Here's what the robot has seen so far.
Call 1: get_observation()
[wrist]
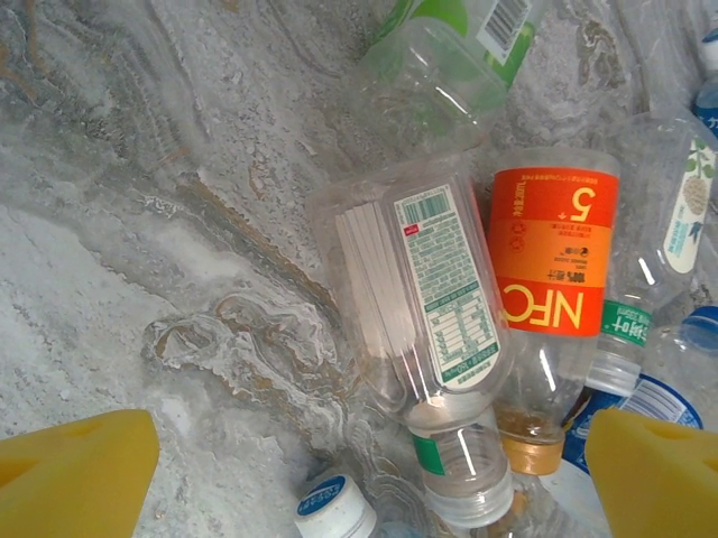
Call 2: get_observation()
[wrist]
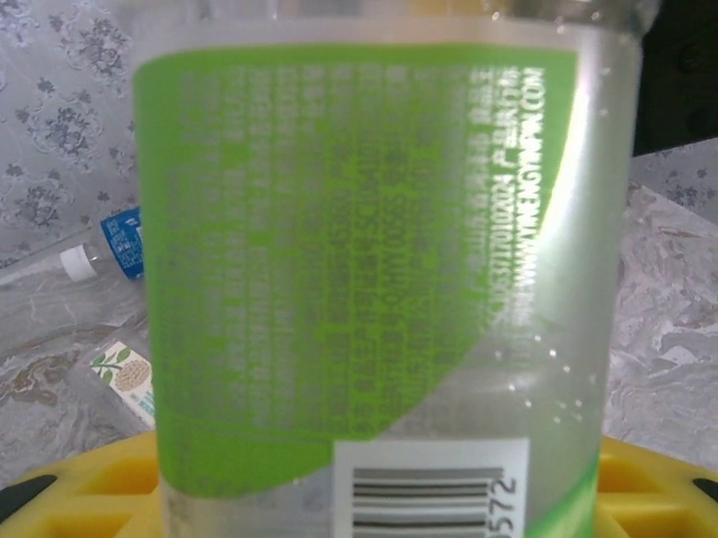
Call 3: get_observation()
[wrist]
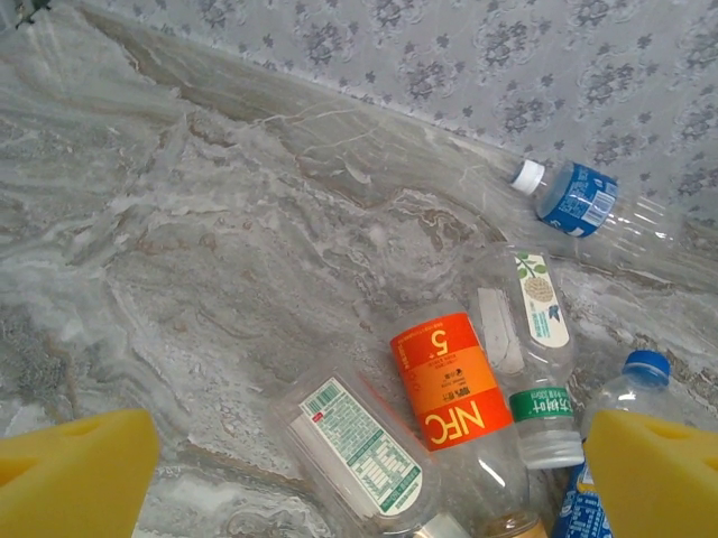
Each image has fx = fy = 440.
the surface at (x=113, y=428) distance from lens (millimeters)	80
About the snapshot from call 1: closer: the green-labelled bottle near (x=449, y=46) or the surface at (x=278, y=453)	green-labelled bottle near (x=449, y=46)
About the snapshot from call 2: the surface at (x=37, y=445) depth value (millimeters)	334
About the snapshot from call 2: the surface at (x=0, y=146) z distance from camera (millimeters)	390
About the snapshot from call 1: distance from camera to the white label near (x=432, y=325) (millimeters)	162
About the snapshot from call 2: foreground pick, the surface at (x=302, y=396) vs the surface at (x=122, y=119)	surface at (x=302, y=396)
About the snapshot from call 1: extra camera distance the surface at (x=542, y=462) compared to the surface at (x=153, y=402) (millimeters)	43
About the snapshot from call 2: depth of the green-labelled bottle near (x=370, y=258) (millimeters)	48
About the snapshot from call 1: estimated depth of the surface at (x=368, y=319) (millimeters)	172
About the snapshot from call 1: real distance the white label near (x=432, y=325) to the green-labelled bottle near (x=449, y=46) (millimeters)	106
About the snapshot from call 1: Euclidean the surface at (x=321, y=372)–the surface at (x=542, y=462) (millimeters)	118
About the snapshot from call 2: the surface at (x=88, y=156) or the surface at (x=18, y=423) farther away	surface at (x=88, y=156)
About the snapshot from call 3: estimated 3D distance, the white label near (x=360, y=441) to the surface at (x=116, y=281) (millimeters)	203
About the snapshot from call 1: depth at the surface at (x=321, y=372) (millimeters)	205
